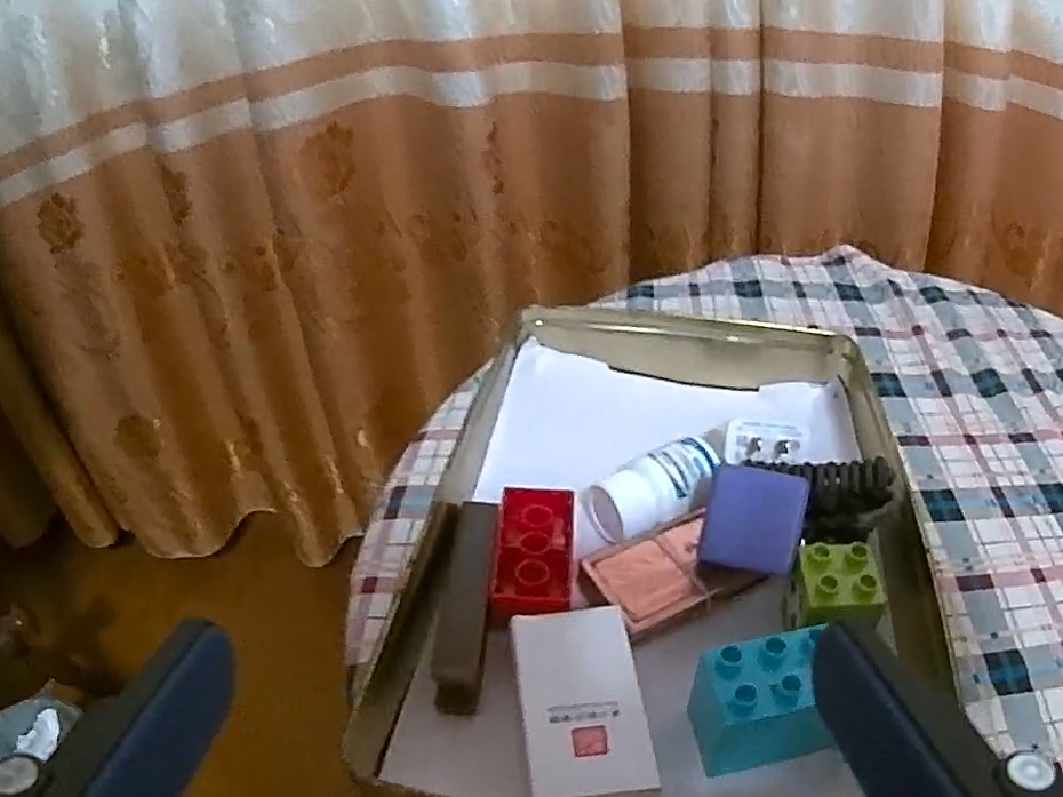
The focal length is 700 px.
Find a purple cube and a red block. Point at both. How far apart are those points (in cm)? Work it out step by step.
Purple cube: pixel (753, 512), depth ≈ 25.9 cm
Red block: pixel (530, 580), depth ≈ 27.5 cm
Offset across the image ≈ 9.1 cm
Depth offset = 27.5 - 25.9 = 1.6 cm
Straight-line distance = √(offset across the image² + depth offset²) = √(9.1² + 1.6²) = 9.2 cm
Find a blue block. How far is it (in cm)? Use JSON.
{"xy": [753, 714], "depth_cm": 19.6}
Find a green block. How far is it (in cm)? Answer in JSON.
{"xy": [836, 580], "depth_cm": 23.3}
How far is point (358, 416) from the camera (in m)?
0.873
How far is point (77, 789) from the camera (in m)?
0.061
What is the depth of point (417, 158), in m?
0.719
